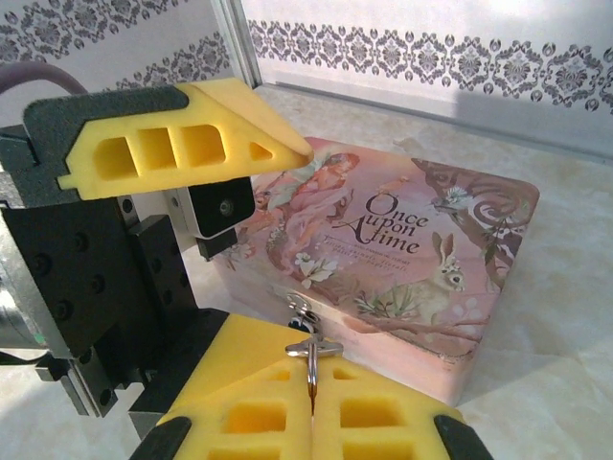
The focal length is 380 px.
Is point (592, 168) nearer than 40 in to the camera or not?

Yep.

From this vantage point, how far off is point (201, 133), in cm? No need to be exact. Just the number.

10

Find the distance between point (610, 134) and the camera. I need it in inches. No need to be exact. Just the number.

17

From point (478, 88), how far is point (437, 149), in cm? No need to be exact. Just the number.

11

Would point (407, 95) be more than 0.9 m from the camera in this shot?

Nope.

